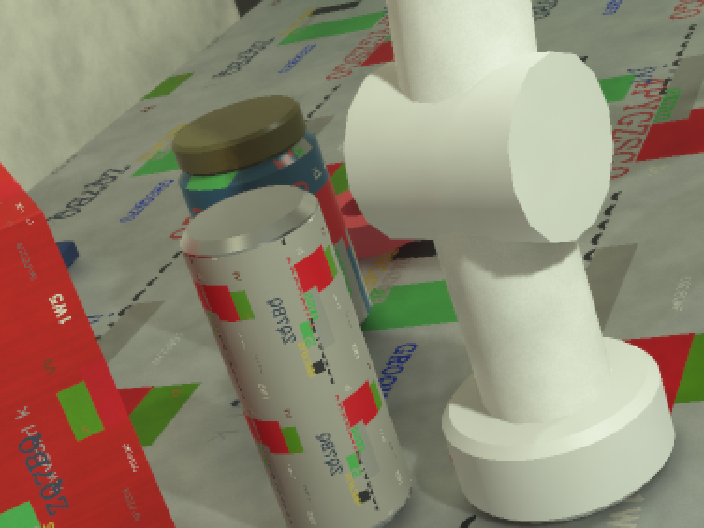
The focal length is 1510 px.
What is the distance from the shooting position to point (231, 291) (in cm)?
54.6

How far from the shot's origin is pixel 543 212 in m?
0.511

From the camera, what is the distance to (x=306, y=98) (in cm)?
116.7

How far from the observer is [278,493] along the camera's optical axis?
1.943 feet

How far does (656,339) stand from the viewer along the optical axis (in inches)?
26.01

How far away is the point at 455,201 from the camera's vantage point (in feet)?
1.694

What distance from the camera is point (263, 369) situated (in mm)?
559

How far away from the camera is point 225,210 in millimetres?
569

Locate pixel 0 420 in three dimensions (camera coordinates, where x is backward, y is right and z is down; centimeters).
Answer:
(-53.7, -12.1, 5.4)

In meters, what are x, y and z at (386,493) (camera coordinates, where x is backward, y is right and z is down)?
(-0.586, 0.013, 0.089)

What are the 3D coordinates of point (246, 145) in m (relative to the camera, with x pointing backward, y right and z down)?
(-0.705, -0.048, -0.055)

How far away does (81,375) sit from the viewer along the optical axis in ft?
1.784
